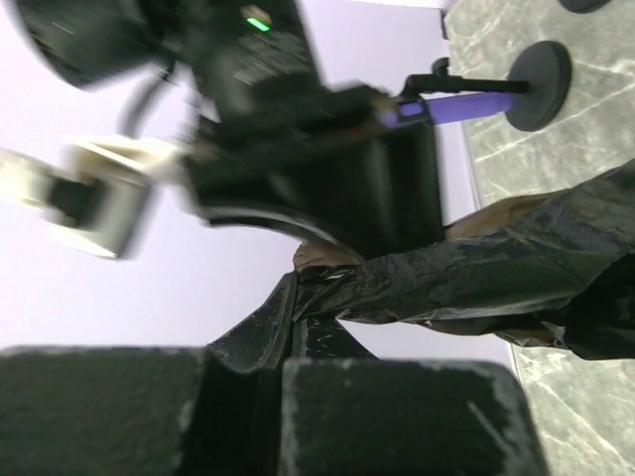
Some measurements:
Given 90 cm, is the spot at (605, 446) nearer the camera than that? yep
If I drew a straight line from the spot at (147, 277) to the spot at (70, 228), how long would it be? Reply in plain English. About 44.1 cm, straight-line.
What distance is the spot at (154, 178) from the camera at? Reply in plain English. The camera is 17.6 cm from the spot at (154, 178).
how far between the spot at (68, 299) and the spot at (95, 112)
Reply in plain English. 29.5 cm or so.
Tell me the distance between the camera and the spot at (70, 228). Reply in plain English. Depth: 16.0 cm.
what depth is the spot at (158, 380) at
Reply in plain English. Close to 3.3 cm.
Taking 20 cm as the threshold, is the spot at (147, 277) beyond it from the camera? yep
